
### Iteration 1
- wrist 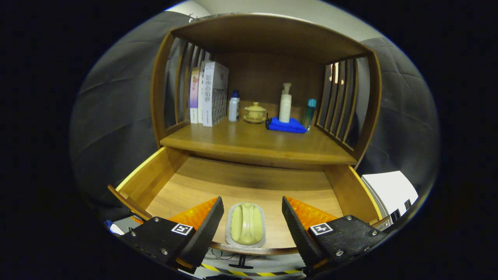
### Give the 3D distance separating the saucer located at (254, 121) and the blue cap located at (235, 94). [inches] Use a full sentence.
The actual distance between the saucer located at (254, 121) and the blue cap located at (235, 94) is close to 5.3 in.

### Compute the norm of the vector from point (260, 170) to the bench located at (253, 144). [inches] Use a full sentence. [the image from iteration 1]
The vector from point (260, 170) to the bench located at (253, 144) has a length of 4.2 in.

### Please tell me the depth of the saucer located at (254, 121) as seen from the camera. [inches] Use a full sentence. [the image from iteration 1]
The saucer located at (254, 121) has a depth from the camera of 18.1 in.


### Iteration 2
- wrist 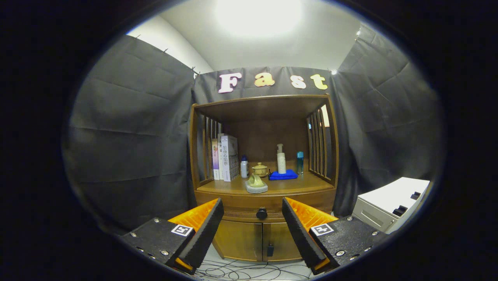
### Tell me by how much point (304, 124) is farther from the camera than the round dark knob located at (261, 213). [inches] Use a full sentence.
Along the optical axis, point (304, 124) is offset behind the round dark knob located at (261, 213) by 17.0 in.

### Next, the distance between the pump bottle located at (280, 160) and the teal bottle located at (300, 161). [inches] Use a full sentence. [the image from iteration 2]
distance from the pump bottle located at (280, 160) to the teal bottle located at (300, 161) is roughly 4.3 in

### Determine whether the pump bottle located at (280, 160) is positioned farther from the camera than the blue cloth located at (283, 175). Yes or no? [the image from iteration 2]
Yes

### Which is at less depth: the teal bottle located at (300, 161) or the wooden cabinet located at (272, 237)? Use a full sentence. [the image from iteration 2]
Of the teal bottle located at (300, 161) and the wooden cabinet located at (272, 237), the camera is closer to the wooden cabinet.

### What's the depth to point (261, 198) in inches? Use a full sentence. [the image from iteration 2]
As far as I can tell, point (261, 198) is 15.2 in from the camera.

